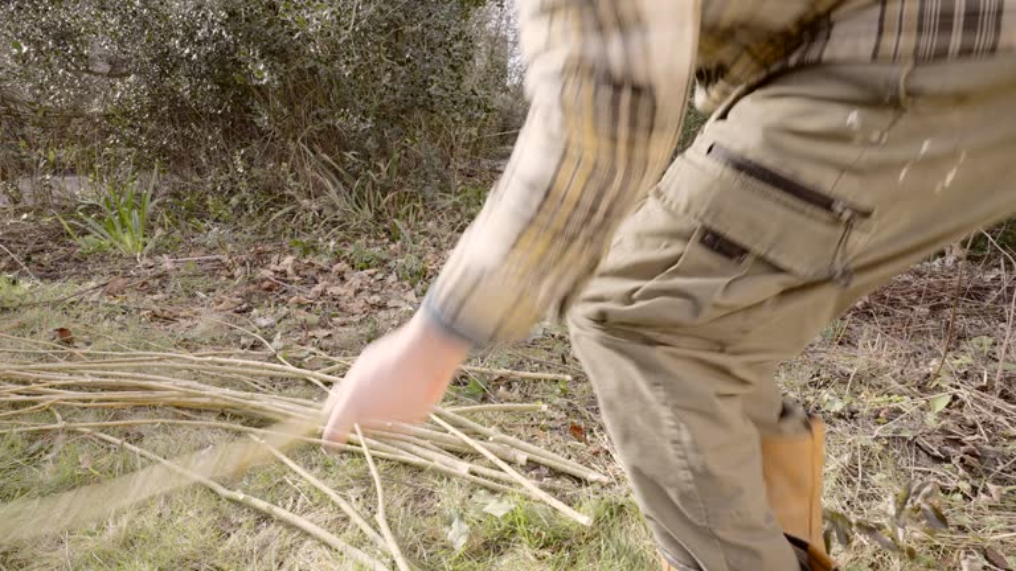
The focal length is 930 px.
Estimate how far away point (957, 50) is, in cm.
82.3
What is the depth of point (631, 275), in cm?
92.8
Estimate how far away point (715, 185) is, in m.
0.874
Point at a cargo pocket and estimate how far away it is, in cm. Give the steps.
Position in the image: (767, 213)
Endpoints: (670, 171), (857, 250)
Span in pixels = √((857 − 670)² + (250 − 171)²) = 203 px
True span ≈ 19.0 cm
Distance = focal length × true span ÷ span in pixels = 930 × 19.0 ÷ 203 = 87.0 cm
